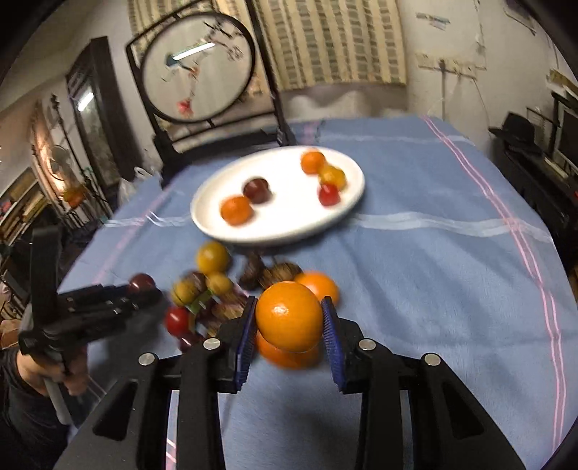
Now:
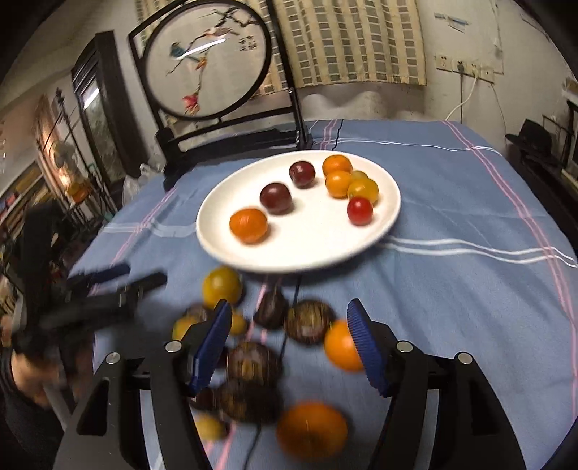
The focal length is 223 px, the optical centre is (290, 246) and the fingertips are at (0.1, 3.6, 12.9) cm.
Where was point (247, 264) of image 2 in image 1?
[234, 238]
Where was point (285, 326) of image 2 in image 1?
[262, 281]
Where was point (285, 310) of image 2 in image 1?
[261, 269]
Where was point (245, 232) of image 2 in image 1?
[233, 216]
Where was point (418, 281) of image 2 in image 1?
[378, 249]
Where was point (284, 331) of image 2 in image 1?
[262, 287]
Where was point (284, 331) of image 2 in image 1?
[262, 286]
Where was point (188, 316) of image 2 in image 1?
[185, 282]
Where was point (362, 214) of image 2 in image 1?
[329, 197]
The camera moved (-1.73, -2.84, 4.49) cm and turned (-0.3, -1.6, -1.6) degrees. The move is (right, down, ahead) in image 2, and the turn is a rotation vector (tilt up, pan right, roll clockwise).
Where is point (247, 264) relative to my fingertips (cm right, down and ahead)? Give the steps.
Same point in image 1: (234, 238)
Lens distortion: small
With the camera's turn undone = (234, 238) rotated by (0.3, 1.6, 1.6) degrees = (241, 235)
Disparity in y = 235 - 264 = -29 px
Pixels from centre = 235 - 246 = -11 px
Depth = (focal length × move down - pixels from centre × move ahead) / disparity = (223 × (-2.84) - (-11) × 4.49) / (-29) = (-633.32 - (-49.39)) / (-29) = -583.93 / (-29) = 20.1 cm
Right of the camera = (x - centre x) × depth / focal length = (247 - 290) × 20.1 / 223 = -3.9 cm
Down from the camera = (y - centre y) × depth / focal length = (264 - 246) × 20.1 / 223 = 1.6 cm
Offset = (right, down, depth) - fingertips = (-3.9, 1.6, 20.1) - (0.1, 3.6, 12.9) = (-4.0, -2.0, 7.2) cm
Would the fingertips close on that exact spot? no
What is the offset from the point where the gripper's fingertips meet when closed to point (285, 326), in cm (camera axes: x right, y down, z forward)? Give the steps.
Same point in image 1: (262, 281)
Lens distortion: small
With the camera's turn undone = (262, 281) rotated by (0.3, 1.6, 1.6) degrees = (267, 279)
Disparity in y = 279 - 326 = -47 px
Pixels from centre = 279 - 246 = 33 px
Depth = (focal length × move down - pixels from centre × move ahead) / disparity = (223 × (-2.84) - 33 × 4.49) / (-47) = (-633.32 - 148.17) / (-47) = -781.49 / (-47) = 16.6 cm
Right of the camera ≈ -0.4 cm
Down from the camera ≈ 6.2 cm
Offset = (right, down, depth) - fingertips = (-0.4, 6.2, 16.6) - (0.1, 3.6, 12.9) = (-0.5, 2.6, 3.7) cm
Would the fingertips close on that exact spot? no
